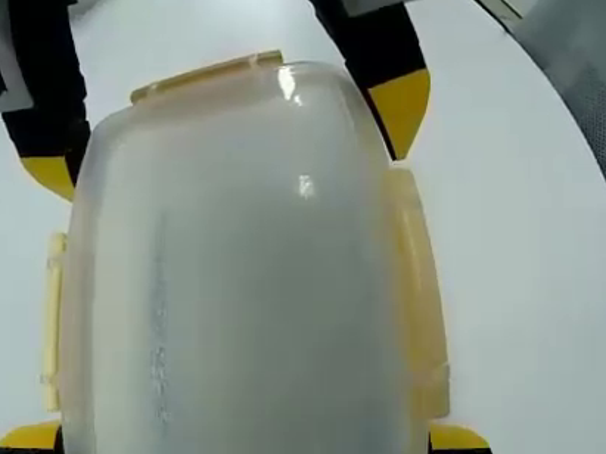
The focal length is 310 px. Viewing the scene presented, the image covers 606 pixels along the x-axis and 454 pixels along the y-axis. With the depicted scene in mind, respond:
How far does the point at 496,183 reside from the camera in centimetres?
16.0

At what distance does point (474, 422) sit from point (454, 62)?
0.243 metres

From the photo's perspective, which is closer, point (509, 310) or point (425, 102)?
point (425, 102)

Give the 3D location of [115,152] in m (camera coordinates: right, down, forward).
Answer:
(-0.077, -0.035, 0.114)

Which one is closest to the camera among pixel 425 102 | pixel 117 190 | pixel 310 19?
pixel 425 102

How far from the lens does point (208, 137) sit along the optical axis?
12.2cm

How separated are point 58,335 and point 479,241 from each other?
0.622 ft

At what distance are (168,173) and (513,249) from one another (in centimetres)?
17.5

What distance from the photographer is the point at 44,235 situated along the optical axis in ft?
0.589

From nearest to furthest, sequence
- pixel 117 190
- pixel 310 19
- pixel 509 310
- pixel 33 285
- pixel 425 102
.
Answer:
pixel 425 102, pixel 117 190, pixel 509 310, pixel 33 285, pixel 310 19

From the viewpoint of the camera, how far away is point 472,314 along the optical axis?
13.4 centimetres

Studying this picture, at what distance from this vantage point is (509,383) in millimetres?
118

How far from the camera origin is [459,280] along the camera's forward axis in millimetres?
141

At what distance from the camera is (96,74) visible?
0.255 meters

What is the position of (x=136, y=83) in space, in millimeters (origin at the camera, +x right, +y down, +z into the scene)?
(-140, -136, 230)

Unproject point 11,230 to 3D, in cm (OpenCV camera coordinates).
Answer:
(-25.7, -1.1, 19.0)

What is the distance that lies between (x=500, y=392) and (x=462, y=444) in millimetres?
68

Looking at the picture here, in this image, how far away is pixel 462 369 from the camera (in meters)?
0.124

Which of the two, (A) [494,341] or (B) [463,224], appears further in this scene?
(B) [463,224]

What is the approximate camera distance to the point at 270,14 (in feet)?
0.817

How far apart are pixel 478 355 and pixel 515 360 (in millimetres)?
24

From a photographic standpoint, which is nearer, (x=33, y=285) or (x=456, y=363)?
(x=456, y=363)

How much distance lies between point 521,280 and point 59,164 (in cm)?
21.4
